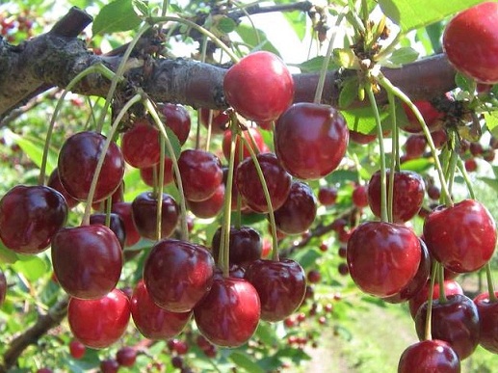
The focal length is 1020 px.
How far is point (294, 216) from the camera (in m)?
0.36
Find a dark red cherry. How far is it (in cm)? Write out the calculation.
Location: (310, 140)
Opposite edges: (301, 178), (320, 104)
Apparent size = √((320 − 301)² + (178 − 104)²) = 76 px
Physical size ≈ 2.1 cm
Depth = focal length × physical size / apparent size = 1020 × 2.1 / 76 = 28.2 cm
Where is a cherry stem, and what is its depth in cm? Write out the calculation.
Location: (175, 169)
Opposite edges: (147, 98), (188, 239)
Apparent size = √((188 − 147)² + (239 − 98)²) = 147 px
Physical size ≈ 4.5 cm
Depth = focal length × physical size / apparent size = 1020 × 4.5 / 147 = 31.2 cm
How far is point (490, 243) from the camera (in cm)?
30.1
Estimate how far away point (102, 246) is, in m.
0.29
